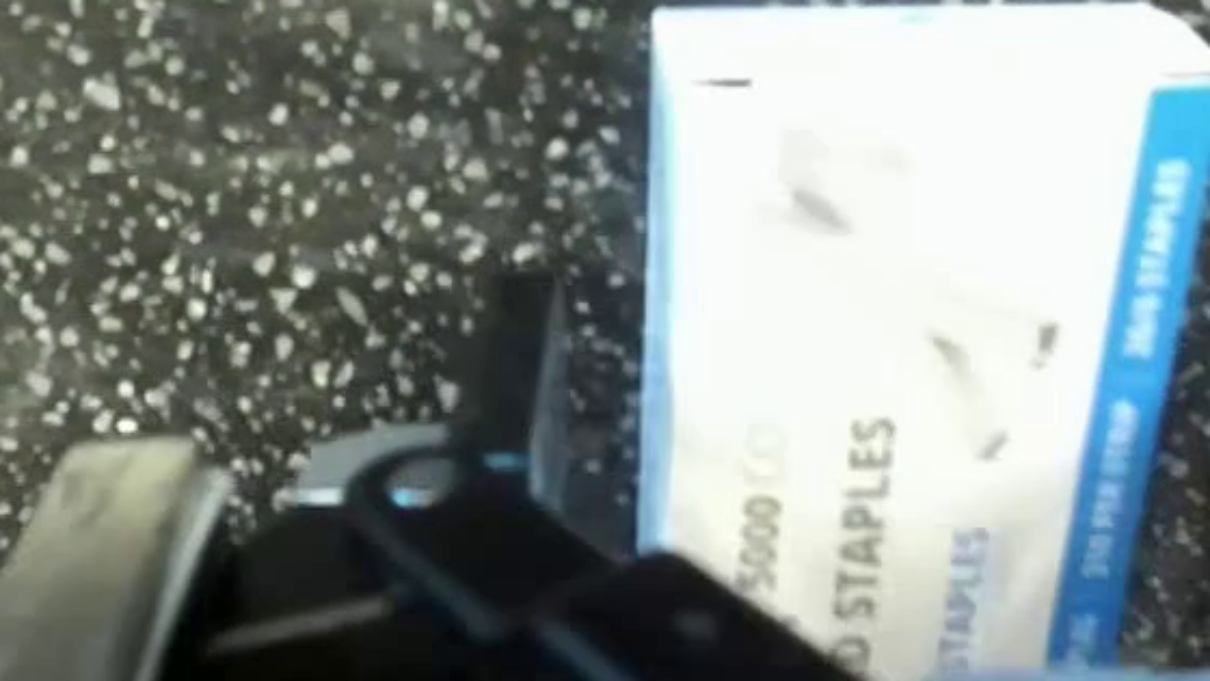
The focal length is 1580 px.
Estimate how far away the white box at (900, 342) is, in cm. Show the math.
True size ≈ 5.7 cm
Edge pixels: (648, 335), (1175, 351)
Size in the image = √((1175 − 648)² + (351 − 335)²) = 527 px
Depth = focal length × true size / size in the image = 1580 × 5.7 / 527 = 17.1 cm
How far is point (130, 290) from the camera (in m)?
0.176
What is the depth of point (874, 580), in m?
0.179
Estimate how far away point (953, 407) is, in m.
0.171
